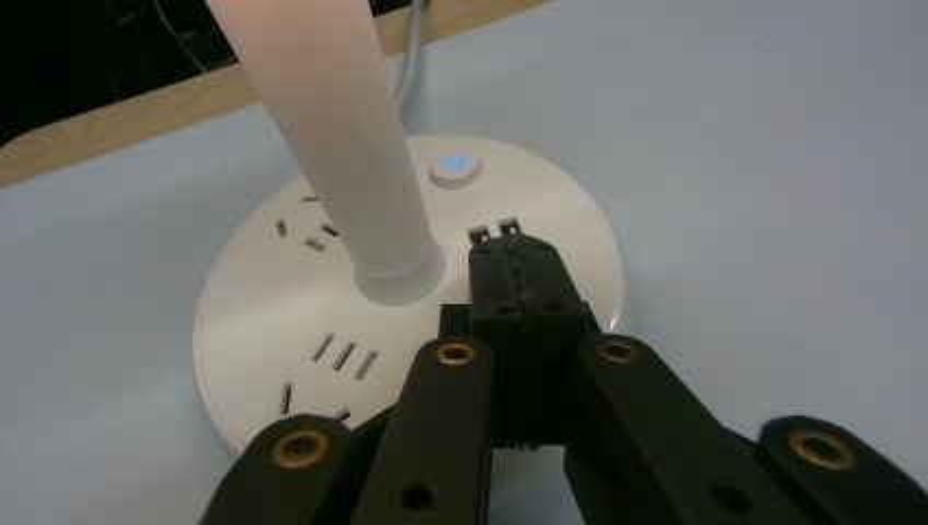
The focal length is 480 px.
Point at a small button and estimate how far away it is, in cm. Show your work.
Position in the image: (456, 165)
Endpoints: (430, 168), (480, 168)
Apparent size = 480 - 430 = 50 px
Real size ≈ 1.6 cm
Depth = focal length · real size / apparent size = 480 · 1.6 / 50 = 15.4 cm
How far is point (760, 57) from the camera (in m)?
0.211
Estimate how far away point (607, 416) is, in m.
0.060
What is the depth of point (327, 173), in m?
0.091
